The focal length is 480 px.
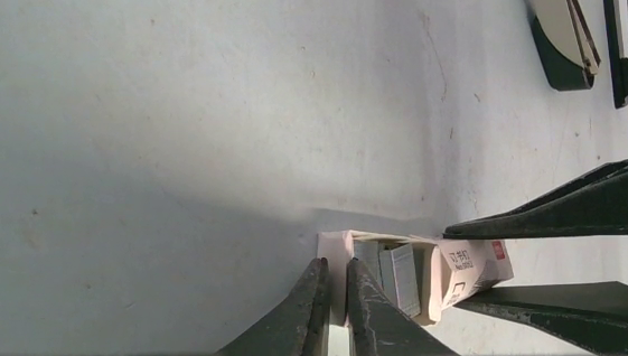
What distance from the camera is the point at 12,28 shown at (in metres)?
0.100

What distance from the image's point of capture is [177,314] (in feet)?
0.388

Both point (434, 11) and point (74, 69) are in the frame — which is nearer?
point (74, 69)

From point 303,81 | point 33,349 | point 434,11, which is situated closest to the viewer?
point 33,349

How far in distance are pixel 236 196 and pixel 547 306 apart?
0.385ft

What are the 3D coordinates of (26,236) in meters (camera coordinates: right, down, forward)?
(-0.056, 0.012, 0.097)

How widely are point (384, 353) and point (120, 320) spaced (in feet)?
0.209

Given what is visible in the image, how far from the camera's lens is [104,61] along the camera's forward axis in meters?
0.112

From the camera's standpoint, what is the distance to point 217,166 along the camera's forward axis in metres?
0.131

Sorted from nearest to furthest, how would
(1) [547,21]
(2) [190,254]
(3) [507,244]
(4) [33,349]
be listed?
1. (4) [33,349]
2. (2) [190,254]
3. (3) [507,244]
4. (1) [547,21]

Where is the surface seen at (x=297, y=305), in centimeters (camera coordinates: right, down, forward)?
(-0.4, 2.8, 10.4)

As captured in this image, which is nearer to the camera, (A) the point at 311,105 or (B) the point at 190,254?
(B) the point at 190,254

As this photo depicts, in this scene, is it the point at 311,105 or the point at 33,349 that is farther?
the point at 311,105

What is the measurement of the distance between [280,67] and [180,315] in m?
0.078

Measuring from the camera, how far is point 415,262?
6.86 inches

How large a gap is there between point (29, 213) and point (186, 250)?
0.118 feet

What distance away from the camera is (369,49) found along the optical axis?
0.608 ft

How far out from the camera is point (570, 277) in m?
0.352

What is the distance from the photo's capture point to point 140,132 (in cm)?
11.6

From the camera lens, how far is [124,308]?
10.9cm

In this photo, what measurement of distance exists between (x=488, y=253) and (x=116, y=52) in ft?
0.520

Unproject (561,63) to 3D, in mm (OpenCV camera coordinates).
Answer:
(169, -78, 323)

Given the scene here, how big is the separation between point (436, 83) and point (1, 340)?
0.188 m
